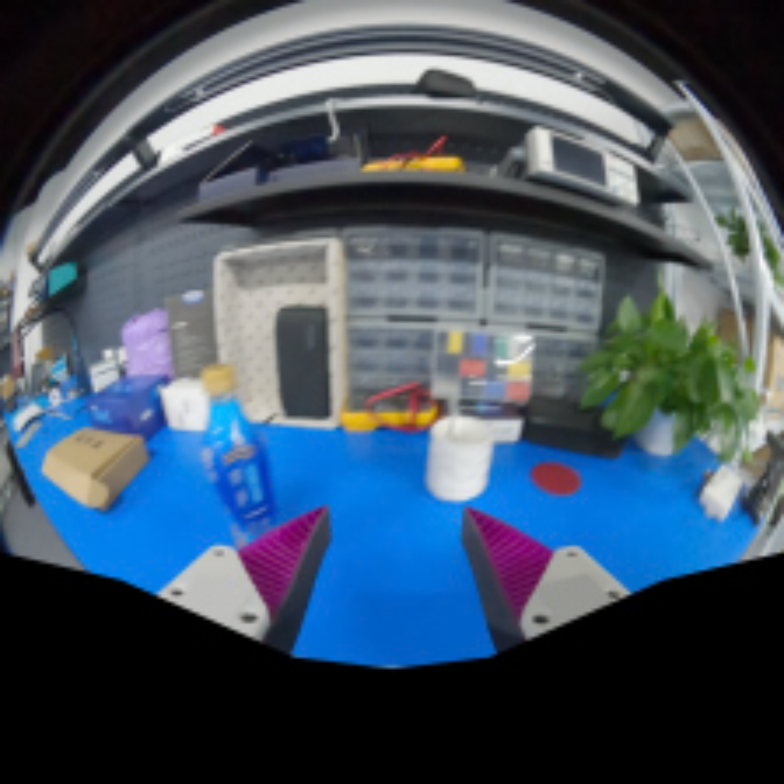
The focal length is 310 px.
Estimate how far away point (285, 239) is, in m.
0.683
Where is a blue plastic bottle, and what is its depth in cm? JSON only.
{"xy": [232, 453], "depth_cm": 25.1}
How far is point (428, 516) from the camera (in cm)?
36.7
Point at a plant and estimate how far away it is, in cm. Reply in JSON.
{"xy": [645, 362], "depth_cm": 39.6}
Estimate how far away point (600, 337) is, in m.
0.699
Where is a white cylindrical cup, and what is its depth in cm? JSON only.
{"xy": [460, 446], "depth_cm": 35.4}
